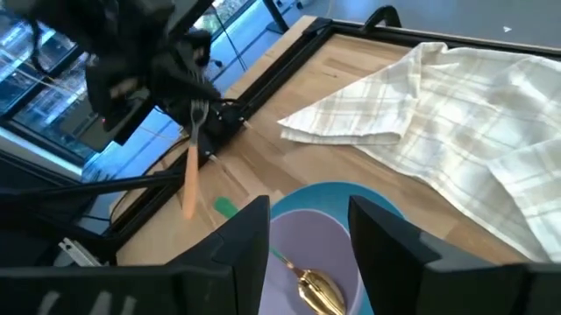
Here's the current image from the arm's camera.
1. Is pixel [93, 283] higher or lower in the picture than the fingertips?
lower
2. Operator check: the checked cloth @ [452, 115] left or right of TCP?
right
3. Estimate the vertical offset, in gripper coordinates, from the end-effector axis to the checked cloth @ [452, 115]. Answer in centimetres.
down: 2.9
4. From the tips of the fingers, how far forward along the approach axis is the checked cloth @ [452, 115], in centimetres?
30.5
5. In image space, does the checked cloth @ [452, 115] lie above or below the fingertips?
above
